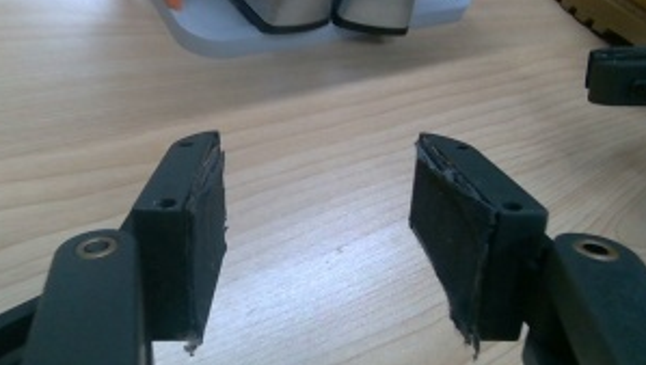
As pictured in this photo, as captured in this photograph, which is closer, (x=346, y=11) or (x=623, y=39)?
(x=346, y=11)

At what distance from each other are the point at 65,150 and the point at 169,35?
9.8cm

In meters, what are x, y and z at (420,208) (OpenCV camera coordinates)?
(0.023, 0.006, 0.114)

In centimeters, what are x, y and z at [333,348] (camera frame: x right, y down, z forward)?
(0.4, 6.4, 18.2)

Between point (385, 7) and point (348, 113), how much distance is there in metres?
0.074

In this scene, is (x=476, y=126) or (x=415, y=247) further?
(x=476, y=126)

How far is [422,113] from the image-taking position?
0.286 m

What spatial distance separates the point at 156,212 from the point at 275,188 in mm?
142

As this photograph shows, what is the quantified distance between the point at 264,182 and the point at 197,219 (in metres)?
0.137

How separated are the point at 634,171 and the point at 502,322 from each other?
0.940 feet

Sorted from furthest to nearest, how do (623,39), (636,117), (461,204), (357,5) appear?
(623,39)
(636,117)
(357,5)
(461,204)

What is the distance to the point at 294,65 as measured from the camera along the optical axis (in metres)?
0.277

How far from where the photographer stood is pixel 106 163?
0.650 ft

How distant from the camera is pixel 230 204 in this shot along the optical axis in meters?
0.206

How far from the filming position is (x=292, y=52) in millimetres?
284

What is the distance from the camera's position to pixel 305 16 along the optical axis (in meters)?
0.269

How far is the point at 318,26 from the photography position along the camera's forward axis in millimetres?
284

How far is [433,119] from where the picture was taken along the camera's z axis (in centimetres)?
28.5

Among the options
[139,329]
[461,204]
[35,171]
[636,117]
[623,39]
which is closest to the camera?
[139,329]

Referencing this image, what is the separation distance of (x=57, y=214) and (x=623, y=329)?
184 mm

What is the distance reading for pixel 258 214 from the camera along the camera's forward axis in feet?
0.680

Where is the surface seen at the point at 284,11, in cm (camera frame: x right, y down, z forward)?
(-2.2, -9.5, 25.9)

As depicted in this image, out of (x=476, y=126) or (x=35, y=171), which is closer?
(x=35, y=171)
